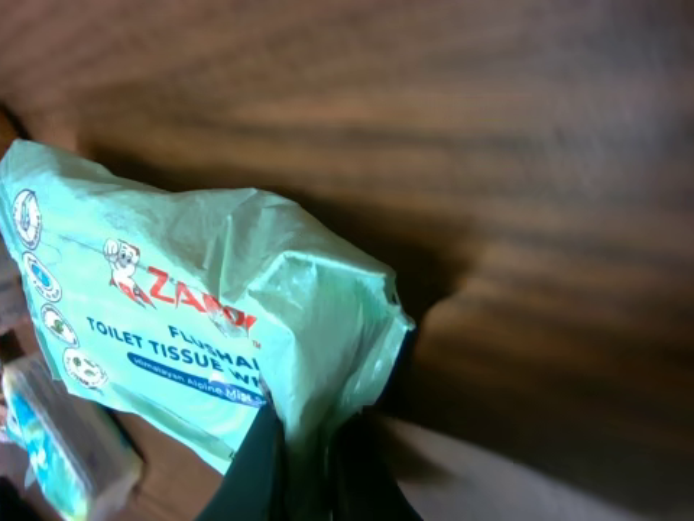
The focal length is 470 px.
Estimate how far from the lens the point at [327, 107] is.
Answer:
8.1 cm.
How much distance separates the camera from the point at [430, 275]?
Answer:
8.2 cm.
9.3 cm: is the point at [470, 55] farther than that from the camera? Write 1 for yes and 0 for no.
Answer:
0
So how far away from us is the point at [370, 285] in this picture?
Answer:
7.7 cm.
What's the camera's distance to the point at [688, 494]?
Answer:
7.0 cm.
i need the depth for the point at [281, 51]
Answer:
8.3 cm.
In this picture, how far from the camera is the point at [485, 404]?
Answer:
8.5 cm.
